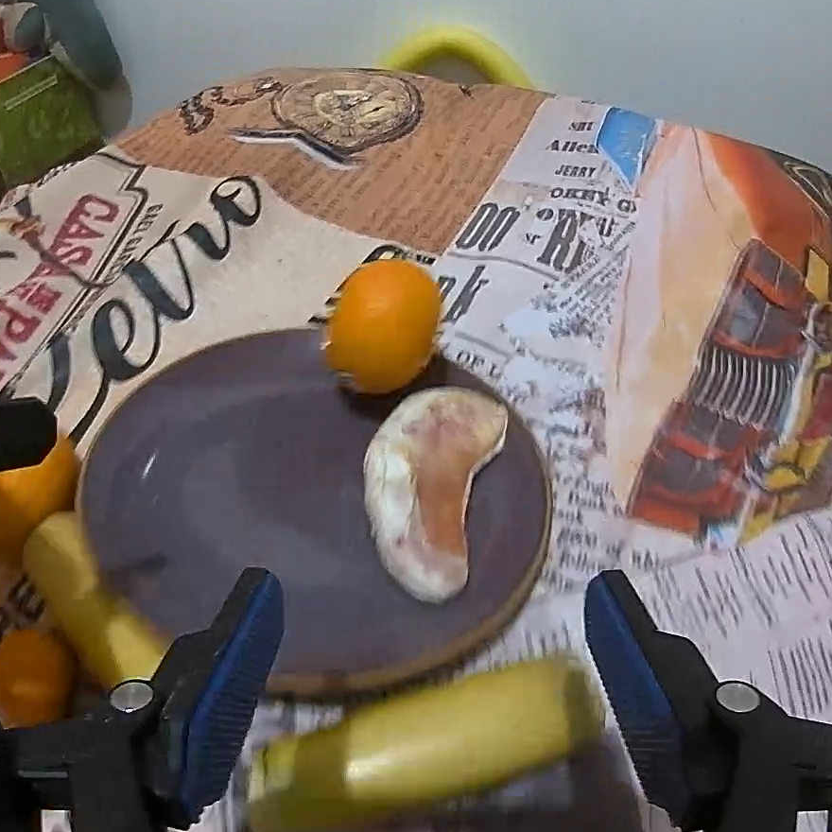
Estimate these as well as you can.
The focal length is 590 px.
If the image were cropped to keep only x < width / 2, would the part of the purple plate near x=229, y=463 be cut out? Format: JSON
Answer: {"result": "no"}
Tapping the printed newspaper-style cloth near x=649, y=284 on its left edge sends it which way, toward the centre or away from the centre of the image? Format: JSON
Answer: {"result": "away from the centre"}
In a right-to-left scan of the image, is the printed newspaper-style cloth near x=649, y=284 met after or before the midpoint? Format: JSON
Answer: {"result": "before"}
